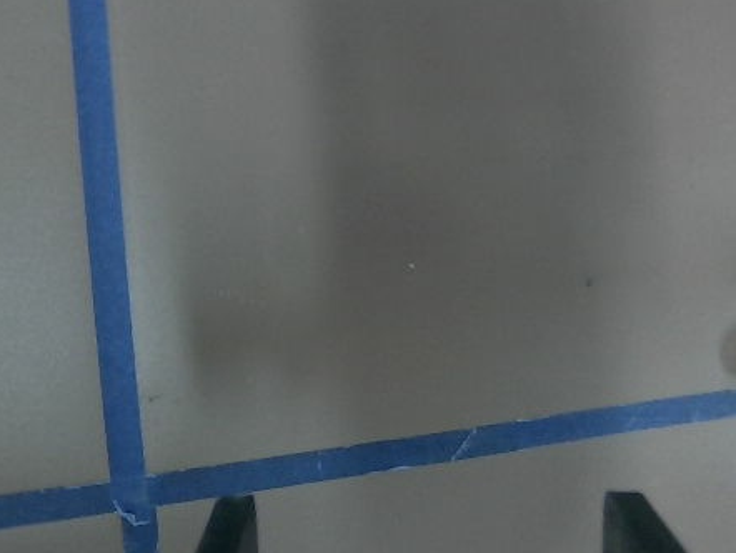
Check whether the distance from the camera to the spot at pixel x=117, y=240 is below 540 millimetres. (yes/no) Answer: Yes.
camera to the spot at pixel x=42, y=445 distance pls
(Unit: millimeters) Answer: 228 millimetres.
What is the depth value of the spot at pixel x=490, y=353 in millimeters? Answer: 259 millimetres.
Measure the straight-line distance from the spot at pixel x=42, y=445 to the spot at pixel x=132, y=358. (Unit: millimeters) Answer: 35 millimetres.
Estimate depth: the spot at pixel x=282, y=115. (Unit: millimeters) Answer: 230 millimetres.
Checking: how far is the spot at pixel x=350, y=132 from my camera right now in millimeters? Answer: 236 millimetres.
